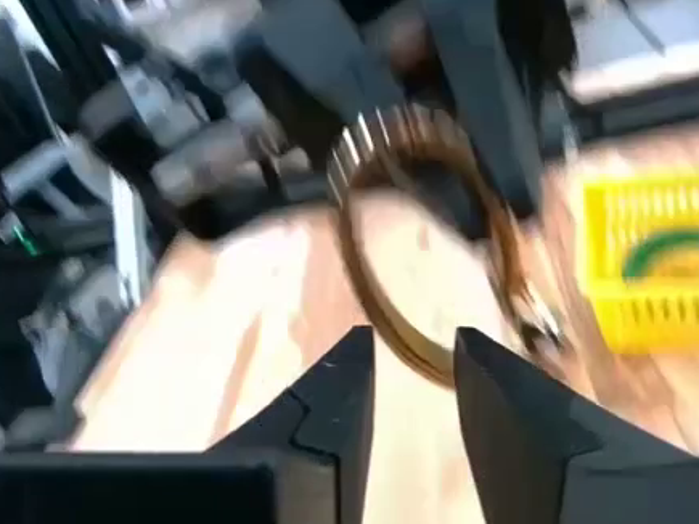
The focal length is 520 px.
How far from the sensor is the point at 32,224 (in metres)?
0.659

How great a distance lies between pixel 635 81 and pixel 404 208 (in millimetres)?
281

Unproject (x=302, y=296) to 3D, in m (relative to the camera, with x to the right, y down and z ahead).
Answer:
(-0.038, 0.028, 0.428)

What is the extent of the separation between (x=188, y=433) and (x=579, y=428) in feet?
1.069

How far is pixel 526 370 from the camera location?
8.2 centimetres

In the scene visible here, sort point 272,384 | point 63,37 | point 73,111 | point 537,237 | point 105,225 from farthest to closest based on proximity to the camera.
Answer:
point 105,225 > point 73,111 > point 63,37 > point 537,237 > point 272,384

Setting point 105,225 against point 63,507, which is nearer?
point 63,507

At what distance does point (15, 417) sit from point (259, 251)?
0.780 feet

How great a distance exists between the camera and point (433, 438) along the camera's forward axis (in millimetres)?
288

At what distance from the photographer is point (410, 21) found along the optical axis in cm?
13.5

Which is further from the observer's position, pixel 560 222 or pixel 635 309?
pixel 560 222

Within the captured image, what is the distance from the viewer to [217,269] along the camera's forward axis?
1.662ft

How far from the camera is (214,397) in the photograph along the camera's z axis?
365 millimetres

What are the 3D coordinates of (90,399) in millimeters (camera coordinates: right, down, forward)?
(-199, 106, 405)

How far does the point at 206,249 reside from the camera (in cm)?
54.1

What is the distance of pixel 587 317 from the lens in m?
0.321

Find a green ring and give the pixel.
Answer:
(670, 257)

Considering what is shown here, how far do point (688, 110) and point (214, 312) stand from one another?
45.6 cm
